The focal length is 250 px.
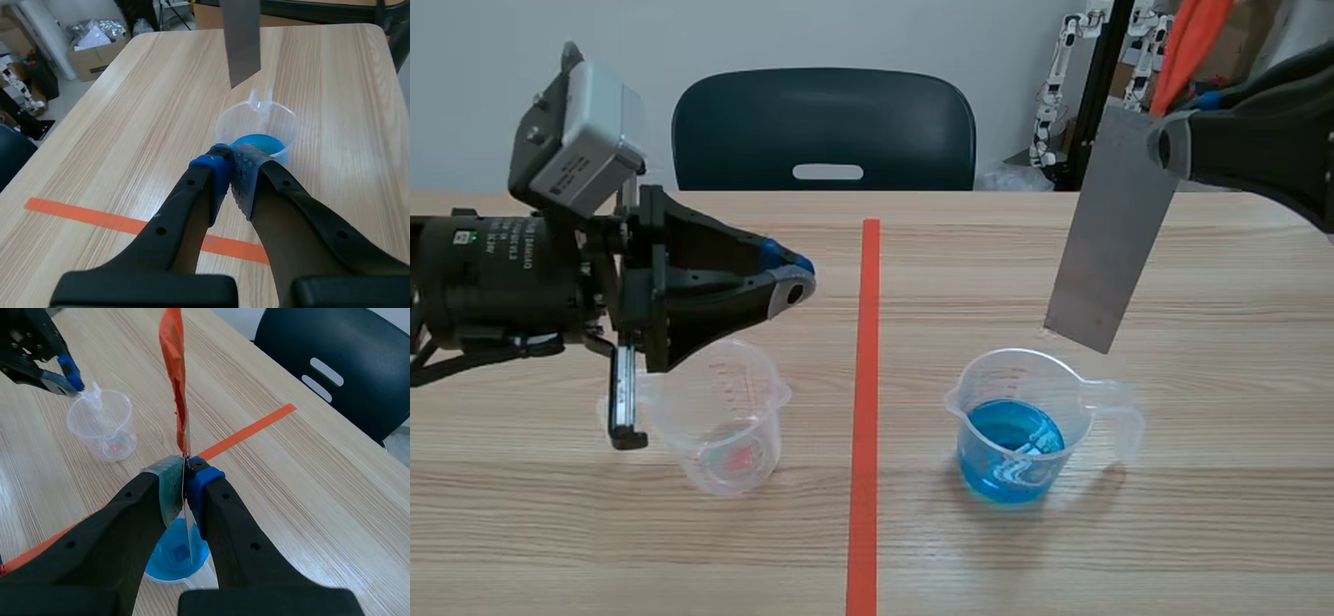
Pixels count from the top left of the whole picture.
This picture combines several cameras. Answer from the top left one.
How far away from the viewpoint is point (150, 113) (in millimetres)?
467

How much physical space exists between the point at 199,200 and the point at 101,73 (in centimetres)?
225.2

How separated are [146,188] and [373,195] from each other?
293 millimetres

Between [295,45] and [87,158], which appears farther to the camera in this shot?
[295,45]

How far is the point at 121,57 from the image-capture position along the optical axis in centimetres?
63.0

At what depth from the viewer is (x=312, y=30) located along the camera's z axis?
56.3cm

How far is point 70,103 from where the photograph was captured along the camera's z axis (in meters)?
1.895

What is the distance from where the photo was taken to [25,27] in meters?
1.911

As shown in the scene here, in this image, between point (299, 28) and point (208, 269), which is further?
point (299, 28)

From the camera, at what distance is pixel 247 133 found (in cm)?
33.6

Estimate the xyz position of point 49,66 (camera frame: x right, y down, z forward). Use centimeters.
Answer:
(-131.9, -77.6, 208.7)

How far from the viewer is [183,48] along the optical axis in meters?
0.607

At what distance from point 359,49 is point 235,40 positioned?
0.408 metres

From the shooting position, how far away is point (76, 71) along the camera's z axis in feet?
6.569

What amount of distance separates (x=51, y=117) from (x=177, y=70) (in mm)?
1661

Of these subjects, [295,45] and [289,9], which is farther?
[289,9]

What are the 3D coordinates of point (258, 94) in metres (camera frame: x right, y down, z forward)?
(0.092, -0.114, 0.451)

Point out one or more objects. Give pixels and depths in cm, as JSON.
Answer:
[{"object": "blue cup", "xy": [258, 128], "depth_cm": 33.1}]
